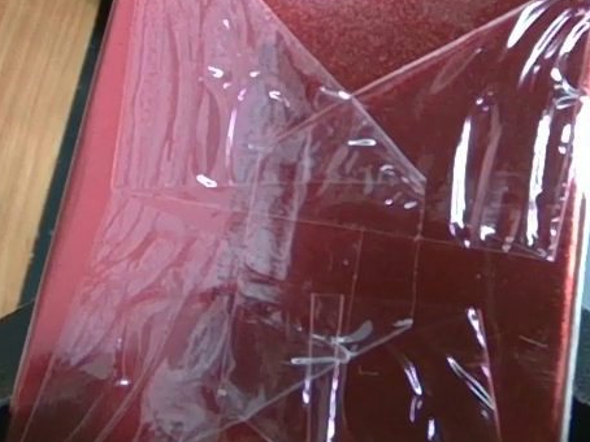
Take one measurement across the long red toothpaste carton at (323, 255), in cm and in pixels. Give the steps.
Physical size: about 4.8 cm
Edge pixels: (59, 225), (578, 284)
Size in pixels = sqrt((578 - 59)^2 + (284 - 225)^2) = 522 px
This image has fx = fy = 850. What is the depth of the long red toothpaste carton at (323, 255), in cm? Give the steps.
Distance = focal length * physical size / size in pixels = 850 * 4.8 / 522 = 7.8 cm
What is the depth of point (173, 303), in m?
0.077
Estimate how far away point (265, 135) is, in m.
0.082
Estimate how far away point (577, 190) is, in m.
0.078
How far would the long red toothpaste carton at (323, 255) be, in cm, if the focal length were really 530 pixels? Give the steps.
Distance = focal length * physical size / size in pixels = 530 * 4.8 / 522 = 4.9 cm
